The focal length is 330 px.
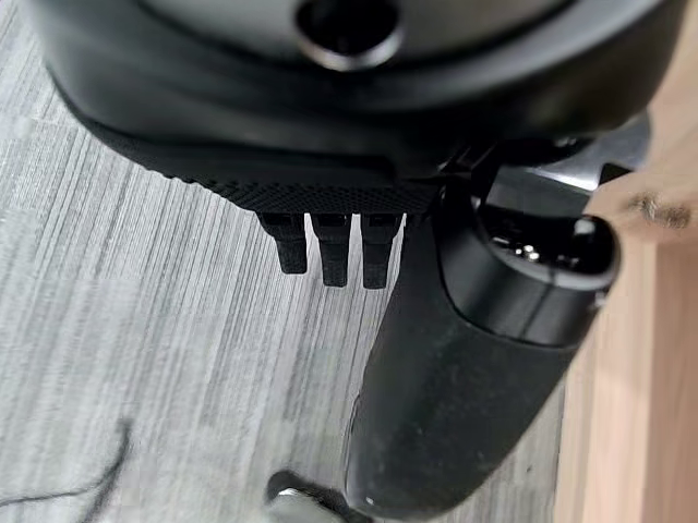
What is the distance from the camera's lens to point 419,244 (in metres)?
0.073

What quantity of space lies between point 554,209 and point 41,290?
2.556 ft

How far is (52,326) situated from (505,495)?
2.829 ft

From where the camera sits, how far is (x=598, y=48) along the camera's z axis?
1.76 inches

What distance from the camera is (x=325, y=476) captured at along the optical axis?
57.8 centimetres

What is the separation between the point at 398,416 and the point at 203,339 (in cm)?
59.2

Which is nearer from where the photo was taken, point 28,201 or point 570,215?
point 570,215

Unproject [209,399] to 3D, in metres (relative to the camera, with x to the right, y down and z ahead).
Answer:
(-0.271, 0.219, 0.578)

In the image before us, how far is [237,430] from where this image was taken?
57.2cm

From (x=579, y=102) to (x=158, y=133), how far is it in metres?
0.069

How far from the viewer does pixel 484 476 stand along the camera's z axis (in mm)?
91

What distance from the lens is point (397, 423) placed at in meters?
0.088

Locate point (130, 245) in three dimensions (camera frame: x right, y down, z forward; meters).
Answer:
(-0.424, -0.052, 0.598)

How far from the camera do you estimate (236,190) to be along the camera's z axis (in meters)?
0.081

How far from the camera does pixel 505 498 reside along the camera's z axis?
24.28 inches

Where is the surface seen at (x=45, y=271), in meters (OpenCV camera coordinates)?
(-0.556, -0.004, 0.571)

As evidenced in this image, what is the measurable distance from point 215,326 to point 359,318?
0.262 m

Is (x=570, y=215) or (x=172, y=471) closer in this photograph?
(x=570, y=215)

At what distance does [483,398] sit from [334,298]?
0.558 m

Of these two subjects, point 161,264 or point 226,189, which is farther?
point 161,264

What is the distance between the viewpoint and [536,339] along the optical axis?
6.3 cm
